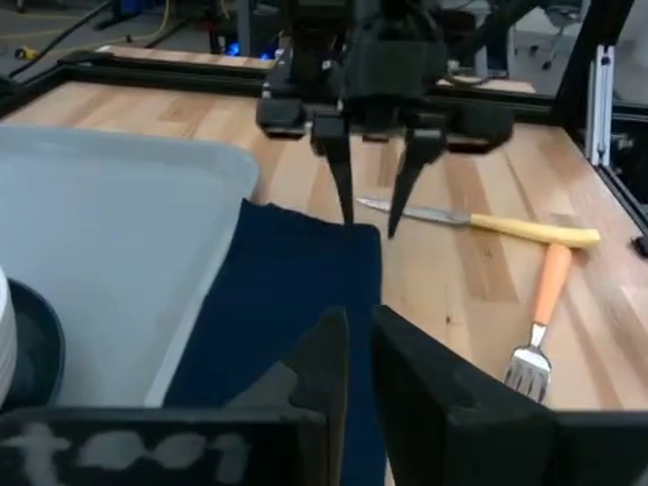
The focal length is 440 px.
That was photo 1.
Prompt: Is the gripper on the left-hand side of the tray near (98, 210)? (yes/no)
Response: No.

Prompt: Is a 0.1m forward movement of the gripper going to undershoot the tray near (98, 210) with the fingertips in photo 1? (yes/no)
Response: Yes.

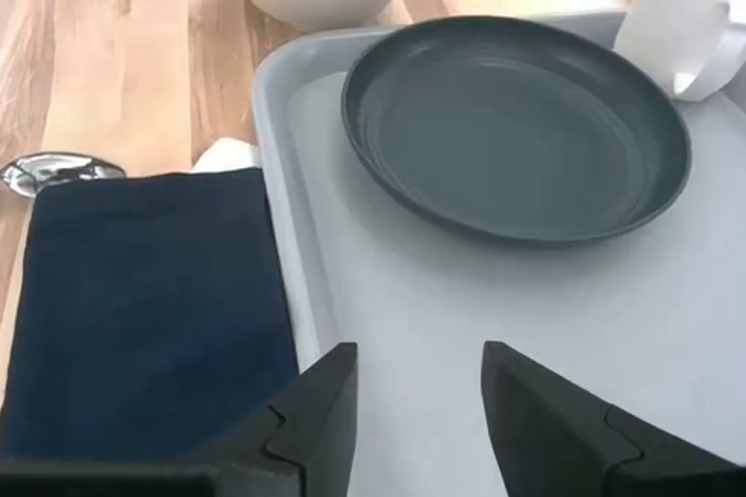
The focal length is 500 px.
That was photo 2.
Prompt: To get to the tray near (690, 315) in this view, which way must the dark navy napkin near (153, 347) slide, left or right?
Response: Right.

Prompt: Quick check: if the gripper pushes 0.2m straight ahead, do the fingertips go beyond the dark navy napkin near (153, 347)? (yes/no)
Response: Yes.

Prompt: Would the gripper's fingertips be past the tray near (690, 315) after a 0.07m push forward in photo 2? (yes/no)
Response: No.

